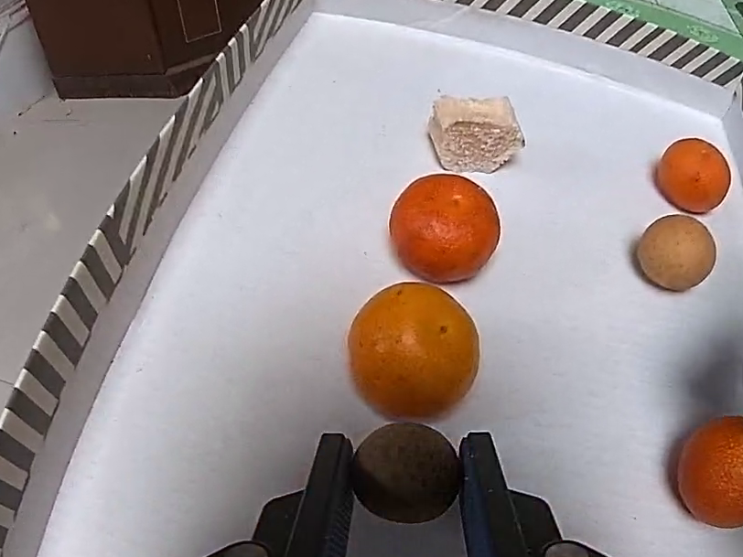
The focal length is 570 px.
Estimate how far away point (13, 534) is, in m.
0.102
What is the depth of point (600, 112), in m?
0.235
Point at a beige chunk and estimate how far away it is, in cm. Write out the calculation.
Pixel: (474, 133)
Edge pixels: (429, 133), (521, 135)
Size in pixels = √((521 - 429)² + (135 - 133)²) = 92 px
Physical size ≈ 3.3 cm
Depth = focal length · physical size / size in pixels = 570 · 3.3 / 92 = 20.4 cm
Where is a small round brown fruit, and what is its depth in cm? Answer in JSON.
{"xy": [403, 471], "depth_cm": 11.3}
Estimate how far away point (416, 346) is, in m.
0.131
